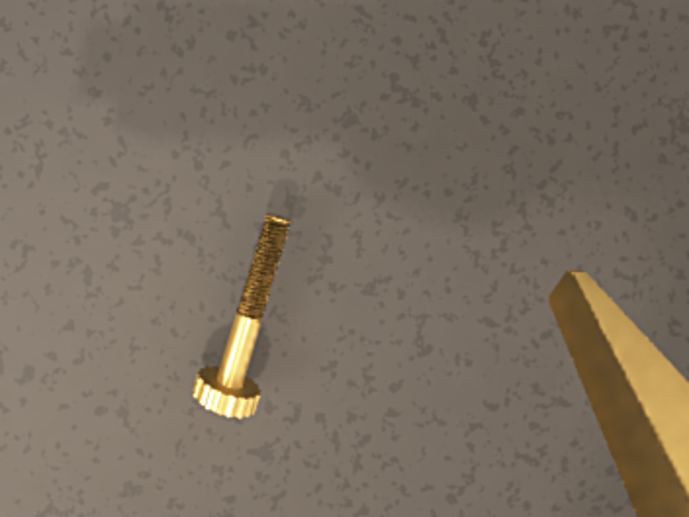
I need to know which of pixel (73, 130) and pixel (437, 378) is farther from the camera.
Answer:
Pixel (437, 378).
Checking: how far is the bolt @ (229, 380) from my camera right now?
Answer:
About 17.5 cm.
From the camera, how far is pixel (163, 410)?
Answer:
About 18.6 cm.
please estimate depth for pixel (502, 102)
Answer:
About 19.0 cm.
